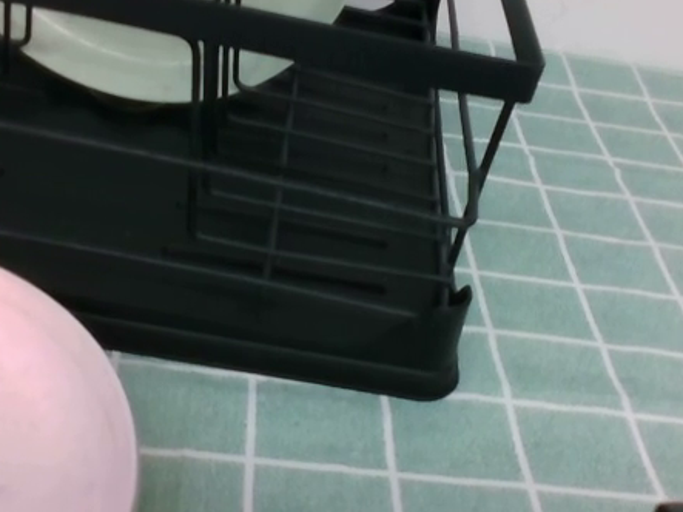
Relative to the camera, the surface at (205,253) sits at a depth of 0.388 meters.
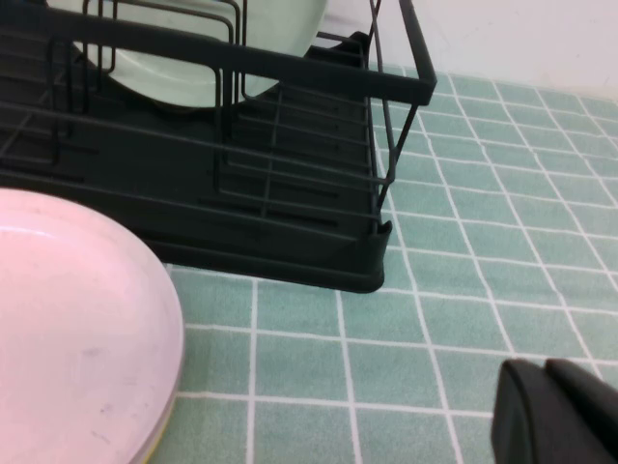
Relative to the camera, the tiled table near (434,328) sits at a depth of 0.363 meters.
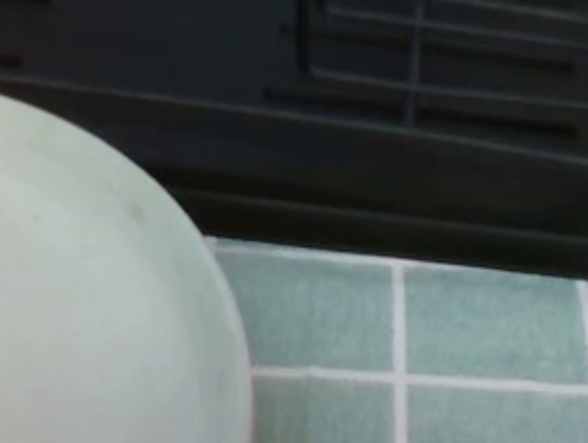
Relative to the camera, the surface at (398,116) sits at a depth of 0.390 meters.
